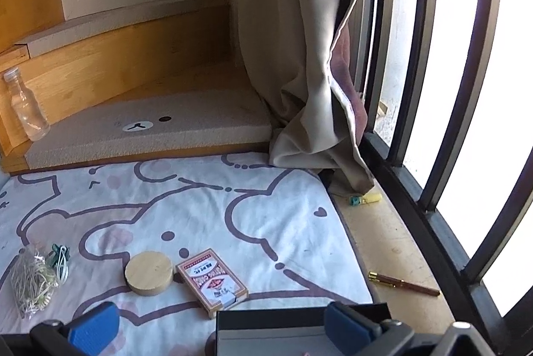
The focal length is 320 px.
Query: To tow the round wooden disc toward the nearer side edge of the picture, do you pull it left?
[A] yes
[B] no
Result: [A]
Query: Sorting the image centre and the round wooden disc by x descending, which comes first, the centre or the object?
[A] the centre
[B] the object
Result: [A]
